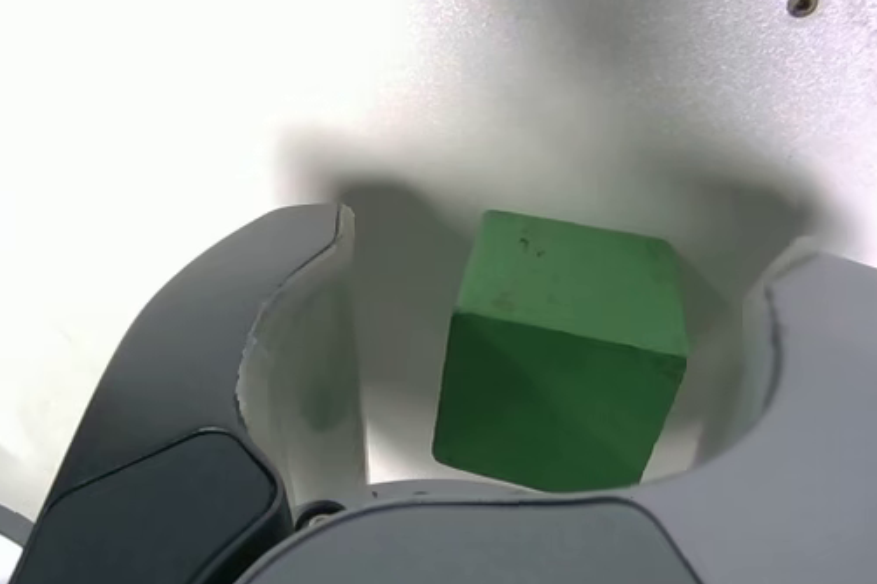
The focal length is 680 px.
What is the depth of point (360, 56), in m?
0.142
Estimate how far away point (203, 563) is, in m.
0.062
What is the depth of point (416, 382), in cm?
18.5
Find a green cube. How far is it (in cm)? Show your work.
Pixel: (566, 334)
Opposite edges: (450, 338), (682, 378)
Size in the image = √((682 − 450)² + (378 − 338)²) = 235 px
Actual size ≈ 3.9 cm
Distance from the camera = focal length × actual size / size in the image = 680 × 3.9 / 235 = 11.3 cm
